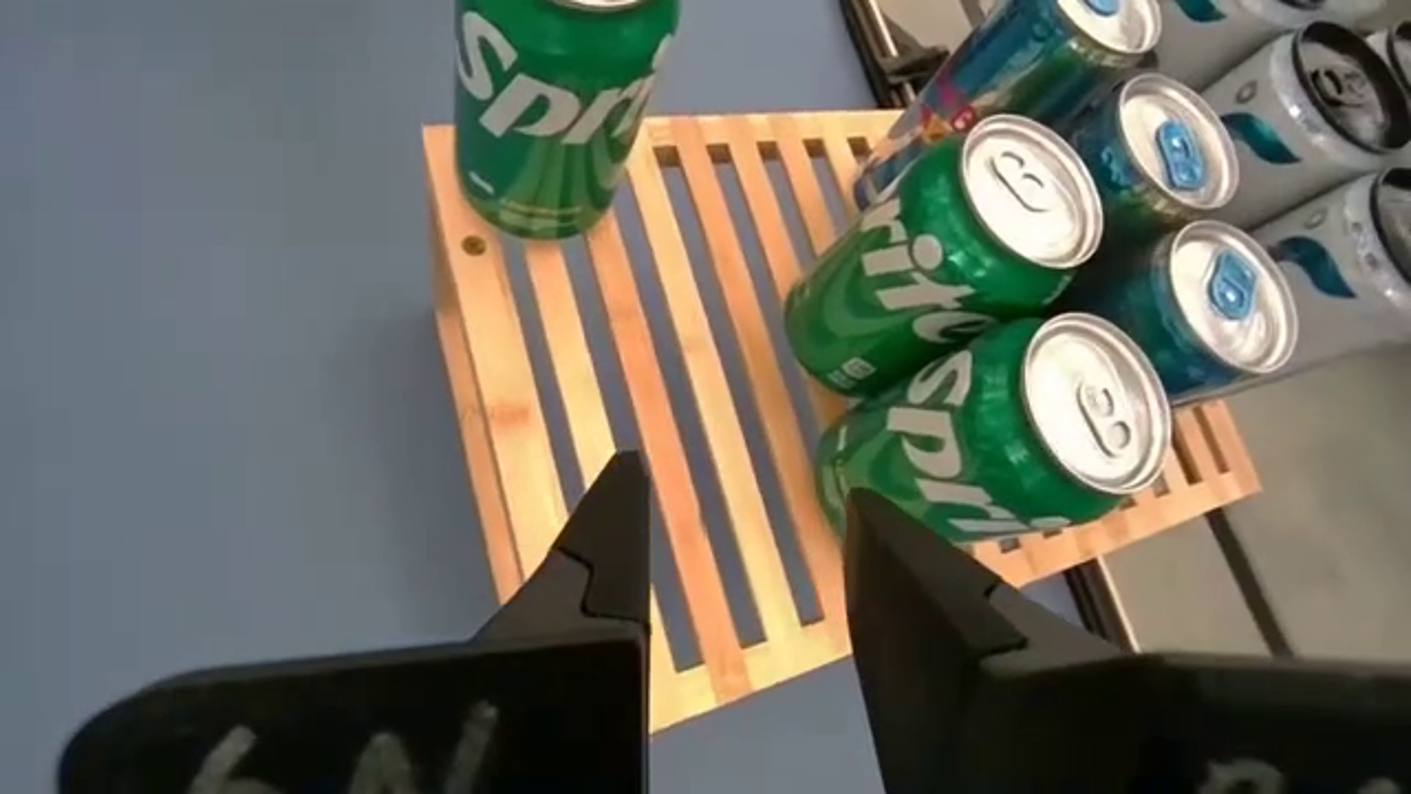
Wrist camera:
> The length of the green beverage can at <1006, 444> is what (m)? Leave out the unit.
0.122
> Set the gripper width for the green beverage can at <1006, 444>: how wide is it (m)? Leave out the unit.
0.057
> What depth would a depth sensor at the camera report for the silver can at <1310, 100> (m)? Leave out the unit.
0.234
